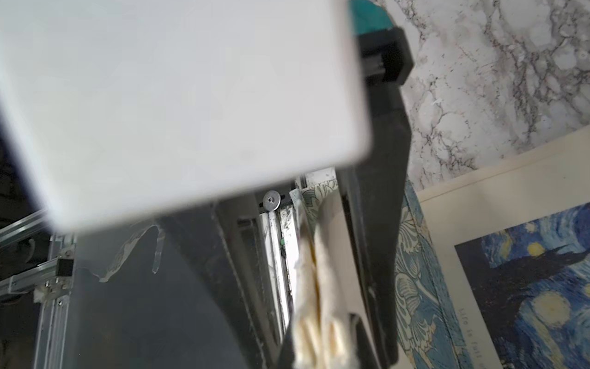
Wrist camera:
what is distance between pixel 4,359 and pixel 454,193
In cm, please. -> It comes to 97.2 cm.
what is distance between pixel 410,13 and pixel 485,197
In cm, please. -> It comes to 28.4 cm.
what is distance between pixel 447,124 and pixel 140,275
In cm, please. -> It comes to 54.2 cm.
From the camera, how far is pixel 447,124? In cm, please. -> Depth: 38.8 cm.
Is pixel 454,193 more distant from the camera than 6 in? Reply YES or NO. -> YES
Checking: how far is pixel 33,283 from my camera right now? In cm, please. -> About 66.8 cm from the camera.
